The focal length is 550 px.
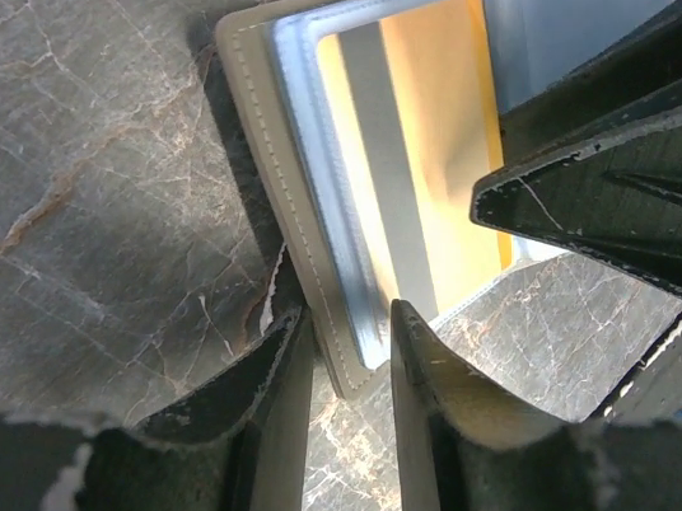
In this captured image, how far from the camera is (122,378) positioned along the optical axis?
130mm

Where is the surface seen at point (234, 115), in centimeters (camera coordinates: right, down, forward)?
(-2.5, -3.3, 12.9)

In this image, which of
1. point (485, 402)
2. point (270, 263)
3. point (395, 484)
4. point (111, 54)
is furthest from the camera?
point (395, 484)

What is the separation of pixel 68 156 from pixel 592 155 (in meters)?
0.112

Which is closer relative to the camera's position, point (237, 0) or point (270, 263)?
point (237, 0)

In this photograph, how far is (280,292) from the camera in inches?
5.84

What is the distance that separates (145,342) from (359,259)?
56mm

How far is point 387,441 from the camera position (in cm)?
18.5

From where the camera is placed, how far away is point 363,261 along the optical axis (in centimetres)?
14.6

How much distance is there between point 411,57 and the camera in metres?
0.137

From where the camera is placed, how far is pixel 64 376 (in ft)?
0.403

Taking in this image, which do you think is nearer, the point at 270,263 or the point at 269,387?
the point at 269,387

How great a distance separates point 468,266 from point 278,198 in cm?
6.8

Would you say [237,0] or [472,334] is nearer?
[237,0]

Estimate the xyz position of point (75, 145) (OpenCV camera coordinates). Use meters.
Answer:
(-0.054, -0.023, 0.113)

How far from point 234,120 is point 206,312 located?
4.7cm

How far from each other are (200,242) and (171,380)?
0.035 meters

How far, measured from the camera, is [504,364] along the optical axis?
0.211m

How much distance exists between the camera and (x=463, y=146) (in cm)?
15.3

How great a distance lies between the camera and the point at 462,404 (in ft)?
0.262

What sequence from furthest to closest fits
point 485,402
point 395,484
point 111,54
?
1. point 395,484
2. point 111,54
3. point 485,402

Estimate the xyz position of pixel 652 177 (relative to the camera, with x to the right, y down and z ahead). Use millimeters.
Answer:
(69, -17, 119)

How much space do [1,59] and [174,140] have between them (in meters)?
0.035
